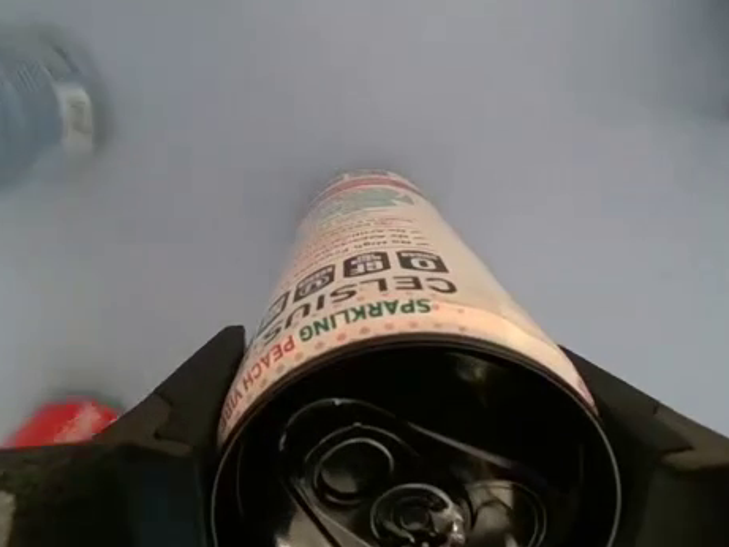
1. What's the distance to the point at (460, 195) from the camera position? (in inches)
About 8.8 inches from the camera.
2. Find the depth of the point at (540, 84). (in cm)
It's roughly 21.0 centimetres from the lens.
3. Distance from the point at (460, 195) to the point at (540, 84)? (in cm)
They're about 5.4 centimetres apart.
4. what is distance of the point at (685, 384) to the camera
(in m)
Depth: 0.270 metres.
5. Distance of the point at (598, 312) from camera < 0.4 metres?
yes
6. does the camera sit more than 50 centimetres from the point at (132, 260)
no
